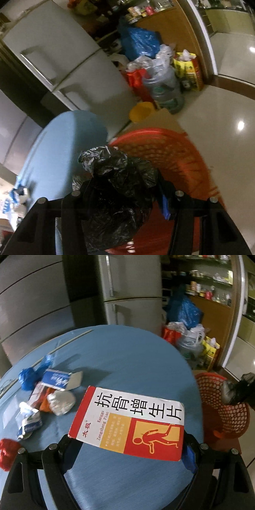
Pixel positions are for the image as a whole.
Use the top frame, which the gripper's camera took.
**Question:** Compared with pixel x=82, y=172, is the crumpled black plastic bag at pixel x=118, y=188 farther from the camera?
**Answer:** no

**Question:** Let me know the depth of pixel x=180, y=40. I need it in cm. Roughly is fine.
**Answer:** 77 cm

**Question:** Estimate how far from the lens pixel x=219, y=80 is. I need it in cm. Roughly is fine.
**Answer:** 88 cm

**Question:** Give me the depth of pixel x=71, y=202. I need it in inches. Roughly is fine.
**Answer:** 2 in

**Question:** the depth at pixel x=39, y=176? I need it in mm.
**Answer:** 310 mm

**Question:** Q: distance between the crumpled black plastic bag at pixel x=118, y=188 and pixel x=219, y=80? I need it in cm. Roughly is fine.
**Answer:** 135 cm

